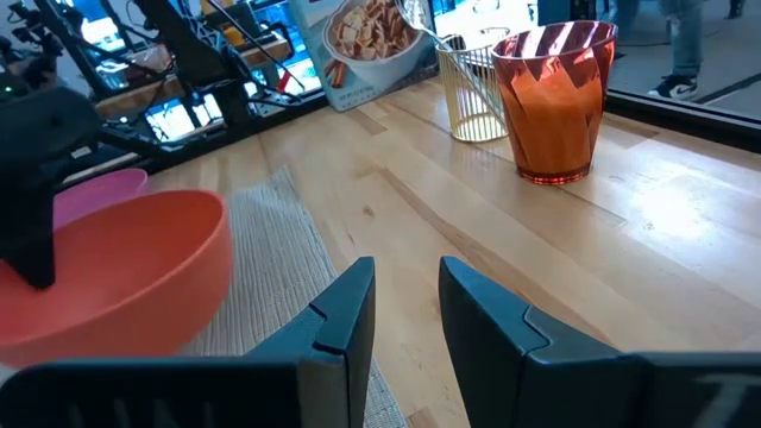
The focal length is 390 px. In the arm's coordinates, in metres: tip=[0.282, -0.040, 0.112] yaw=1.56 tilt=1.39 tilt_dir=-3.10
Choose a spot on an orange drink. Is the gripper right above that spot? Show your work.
Orange drink: at (553, 101)
Going straight down, the gripper lands: below the image
Offset right in the image ≈ 0.115 m
Offset up in the image ≈ 0.208 m
Image right, in the arm's axes = (cos(yaw), sin(yaw)) = (cos(1.56), sin(1.56)) = (0.011, 1.000)
Image up, in the arm's axes = (-sin(yaw), cos(yaw)) = (-1.000, 0.011)
Move = offset right × image right + offset up × image up = 0.115 × (0.011, 1.000) + 0.208 × (-1.000, 0.011) = (-0.207, 0.117) m
Goal = tip + move = (0.282, -0.040) + (-0.207, 0.117) = (0.075, 0.077) m
Distance to move = √((-0.207)² + 0.117²) = 0.238 m
Lined up (within 0.02 m)? 0.238 ≥ 0.02, so no
